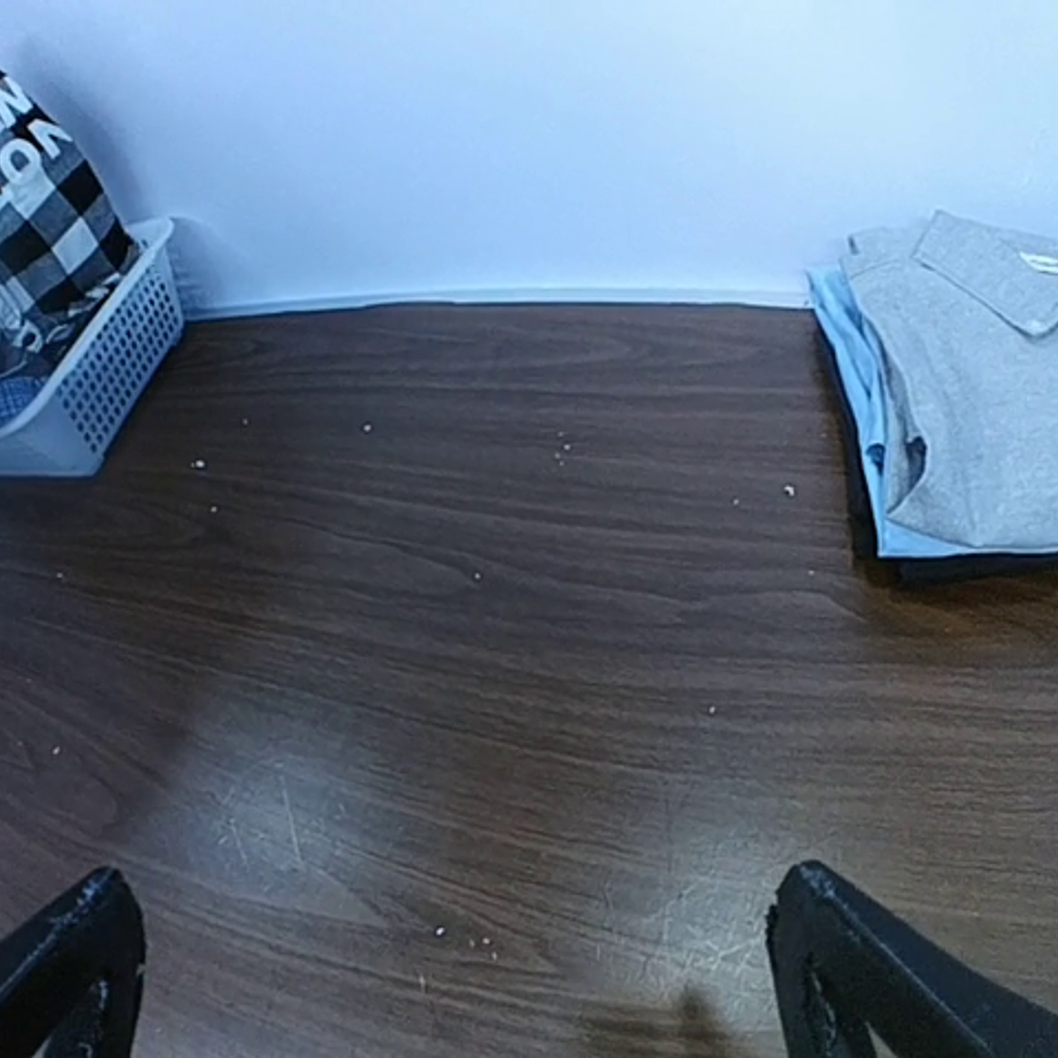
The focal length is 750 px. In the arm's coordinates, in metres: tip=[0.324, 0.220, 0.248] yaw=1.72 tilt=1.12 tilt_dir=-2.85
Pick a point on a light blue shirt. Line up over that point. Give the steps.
Light blue shirt: at (854, 397)
Spot straight below the gripper: (623, 992)
Gap right in the image ≈ 0.174 m
Gap up in the image ≈ 0.269 m
Image right, in the arm's axes = (cos(yaw), sin(yaw)) = (cos(1.72), sin(1.72)) = (-0.149, 0.989)
Image up, in the arm's axes = (-sin(yaw), cos(yaw)) = (-0.989, -0.149)
Move = gap right * image right + gap up * image up = 0.174 * (-0.149, 0.989) + 0.269 * (-0.989, -0.149) = (-0.292, 0.132) m
Target = tip + move = (0.324, 0.220) + (-0.292, 0.132) = (0.032, 0.352) m
Distance to move = sqrt((-0.292)^2 + 0.132^2) = 0.320 m
Lined up before moving (within 0.02 m)? 0.320 >= 0.02, so no
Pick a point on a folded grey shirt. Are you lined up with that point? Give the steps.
Folded grey shirt: at (1010, 375)
Spot straight below the gripper: (623, 992)
Gap right in the image ≈ 0.239 m
Gap up in the image ≈ 0.218 m
Image right, in the arm's axes = (cos(yaw), sin(yaw)) = (cos(1.72), sin(1.72)) = (-0.149, 0.989)
Image up, in the arm's axes = (-sin(yaw), cos(yaw)) = (-0.989, -0.149)
Move = gap right * image right + gap up * image up = 0.239 * (-0.149, 0.989) + 0.218 * (-0.989, -0.149) = (-0.251, 0.204) m
Target = tip + move = (0.324, 0.220) + (-0.251, 0.204) = (0.073, 0.424) m
Distance to move = sqrt((-0.251)^2 + 0.204^2) = 0.323 m
Lined up (within 0.02 m)? 0.323 >= 0.02, so no
